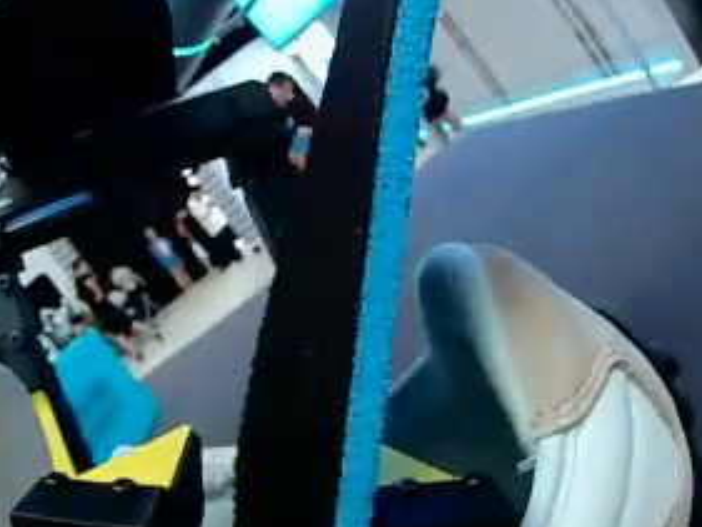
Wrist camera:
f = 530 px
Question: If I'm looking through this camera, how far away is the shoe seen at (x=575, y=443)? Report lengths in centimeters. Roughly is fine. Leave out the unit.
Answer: 8

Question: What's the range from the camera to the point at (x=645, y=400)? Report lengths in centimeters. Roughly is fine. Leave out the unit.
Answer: 9

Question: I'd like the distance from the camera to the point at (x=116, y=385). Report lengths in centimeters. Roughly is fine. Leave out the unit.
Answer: 58

